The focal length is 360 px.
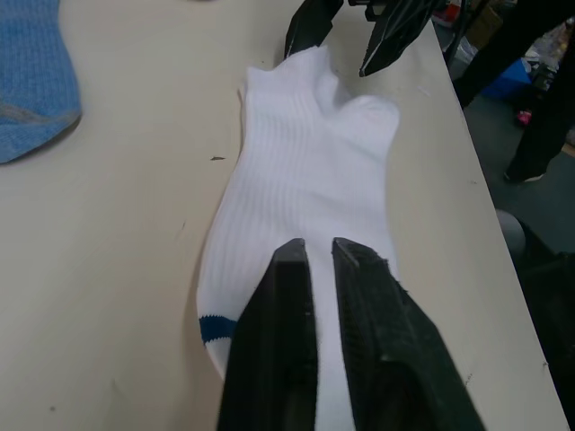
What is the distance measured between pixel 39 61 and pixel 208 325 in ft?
0.628

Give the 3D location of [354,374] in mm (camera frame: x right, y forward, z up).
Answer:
(13, 68, -31)

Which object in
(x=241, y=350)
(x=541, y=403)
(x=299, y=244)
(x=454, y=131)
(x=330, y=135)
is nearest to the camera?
(x=241, y=350)

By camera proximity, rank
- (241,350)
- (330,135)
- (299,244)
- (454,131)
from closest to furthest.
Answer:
(241,350) → (299,244) → (330,135) → (454,131)

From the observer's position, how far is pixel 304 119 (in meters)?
0.207

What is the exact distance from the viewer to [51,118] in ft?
0.585

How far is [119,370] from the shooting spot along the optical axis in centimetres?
11.8

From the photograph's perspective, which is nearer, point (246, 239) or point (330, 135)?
point (246, 239)

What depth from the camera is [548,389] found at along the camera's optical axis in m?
0.146

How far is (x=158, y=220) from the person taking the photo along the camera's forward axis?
0.518 feet

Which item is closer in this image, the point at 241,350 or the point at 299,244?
the point at 241,350

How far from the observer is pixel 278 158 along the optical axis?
0.184m

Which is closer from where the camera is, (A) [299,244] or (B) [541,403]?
(A) [299,244]

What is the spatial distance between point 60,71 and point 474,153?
0.267 meters

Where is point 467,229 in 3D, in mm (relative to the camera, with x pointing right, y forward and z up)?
(101, 194, -8)

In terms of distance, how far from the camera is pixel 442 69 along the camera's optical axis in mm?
316

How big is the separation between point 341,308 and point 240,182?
0.104 m

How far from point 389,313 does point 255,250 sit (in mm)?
80

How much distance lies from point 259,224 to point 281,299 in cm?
8.2

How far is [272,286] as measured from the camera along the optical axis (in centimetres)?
7.3

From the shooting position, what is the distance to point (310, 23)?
239mm

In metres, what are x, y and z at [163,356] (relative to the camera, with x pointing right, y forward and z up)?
(-0.042, 0.123, -0.050)

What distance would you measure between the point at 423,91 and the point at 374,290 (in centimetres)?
26.1
